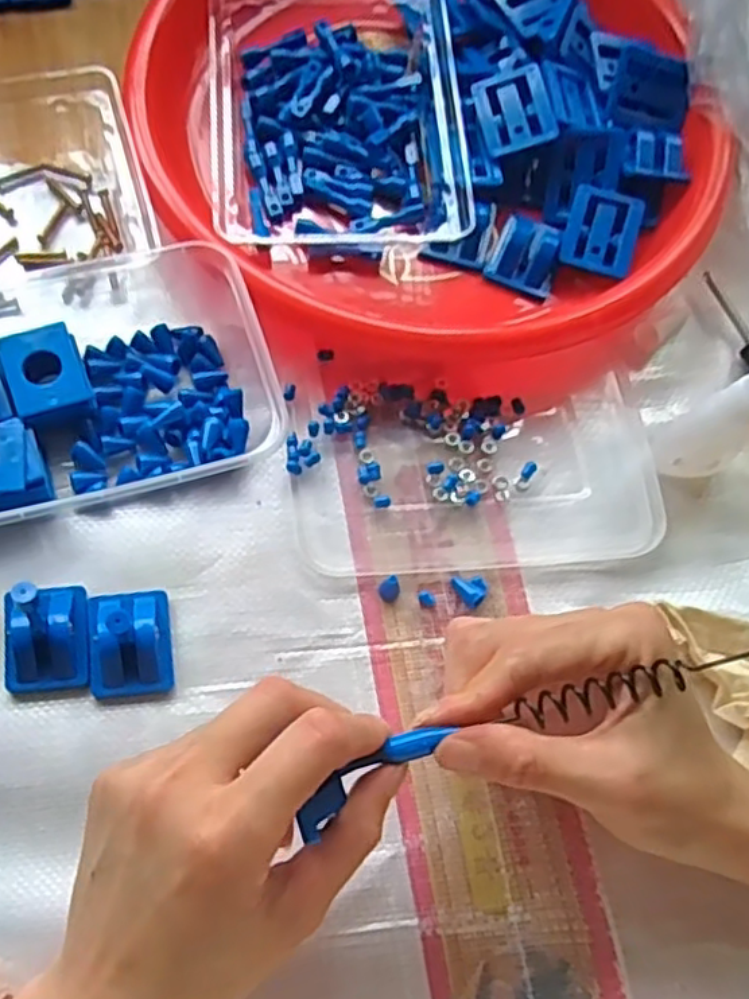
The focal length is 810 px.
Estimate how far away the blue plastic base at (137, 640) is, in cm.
33.8
